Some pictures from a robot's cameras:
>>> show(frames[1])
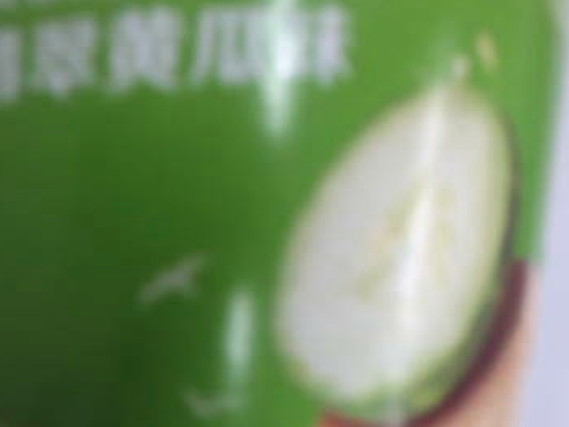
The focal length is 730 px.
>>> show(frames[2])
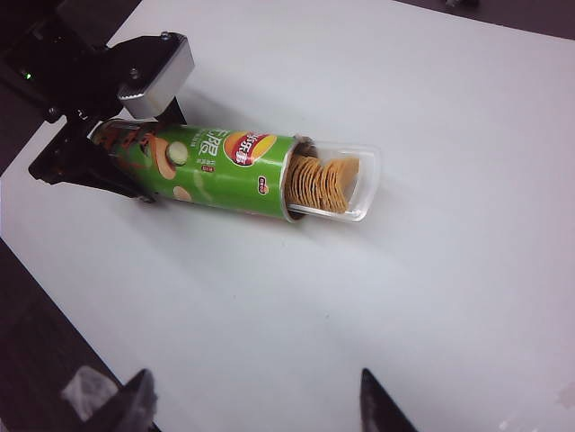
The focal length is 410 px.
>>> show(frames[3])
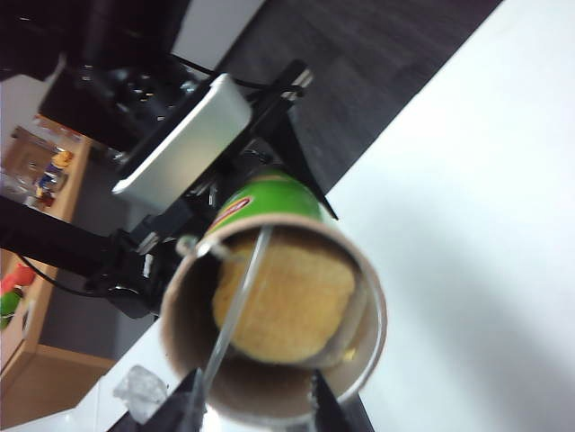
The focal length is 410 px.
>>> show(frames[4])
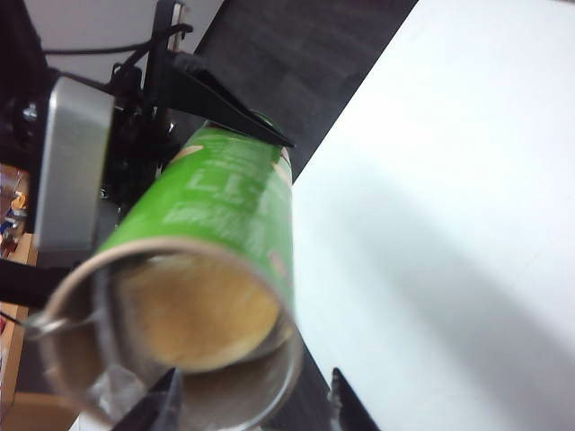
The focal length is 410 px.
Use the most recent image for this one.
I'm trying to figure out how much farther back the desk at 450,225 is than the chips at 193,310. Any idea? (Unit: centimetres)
27.1

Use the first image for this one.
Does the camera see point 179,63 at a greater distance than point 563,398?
no

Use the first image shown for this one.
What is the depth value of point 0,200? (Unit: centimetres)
5.6

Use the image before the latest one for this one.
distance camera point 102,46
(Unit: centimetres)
21.7

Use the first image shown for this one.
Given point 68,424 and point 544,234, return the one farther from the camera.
point 544,234

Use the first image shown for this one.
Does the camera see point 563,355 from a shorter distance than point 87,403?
no

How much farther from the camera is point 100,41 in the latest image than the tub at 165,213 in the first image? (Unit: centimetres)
272.3

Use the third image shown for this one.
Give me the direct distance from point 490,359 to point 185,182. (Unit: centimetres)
29.3

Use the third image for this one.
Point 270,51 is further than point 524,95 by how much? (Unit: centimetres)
237.0

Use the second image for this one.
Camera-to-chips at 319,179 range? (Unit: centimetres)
28.6

